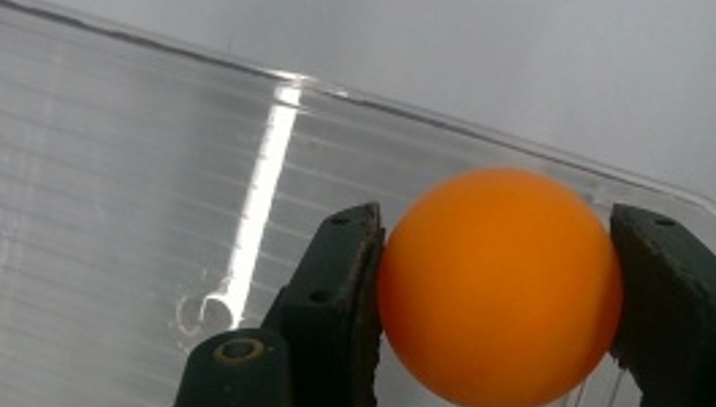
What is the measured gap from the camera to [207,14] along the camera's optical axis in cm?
20.8

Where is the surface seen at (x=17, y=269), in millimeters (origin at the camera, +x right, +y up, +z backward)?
(-120, -24, -229)

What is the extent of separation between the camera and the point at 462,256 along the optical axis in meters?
0.076

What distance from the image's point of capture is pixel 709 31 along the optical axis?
0.171 meters

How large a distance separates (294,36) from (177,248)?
8.3 centimetres

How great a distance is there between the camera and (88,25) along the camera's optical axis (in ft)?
0.714

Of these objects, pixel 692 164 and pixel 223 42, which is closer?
pixel 692 164

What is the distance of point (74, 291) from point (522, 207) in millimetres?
192

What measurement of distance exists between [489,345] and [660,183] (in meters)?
0.134

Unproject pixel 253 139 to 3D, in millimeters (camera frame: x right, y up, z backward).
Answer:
(-34, 21, -205)

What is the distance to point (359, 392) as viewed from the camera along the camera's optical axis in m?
0.072

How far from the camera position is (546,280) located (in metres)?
0.073

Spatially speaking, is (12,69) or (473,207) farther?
(12,69)

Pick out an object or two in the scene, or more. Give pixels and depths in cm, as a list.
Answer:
- orange ball (500, 288): 7.3 cm

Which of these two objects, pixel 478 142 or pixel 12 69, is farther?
pixel 12 69

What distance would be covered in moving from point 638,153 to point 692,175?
0.019 meters

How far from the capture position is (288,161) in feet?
0.665

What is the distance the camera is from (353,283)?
0.243 ft
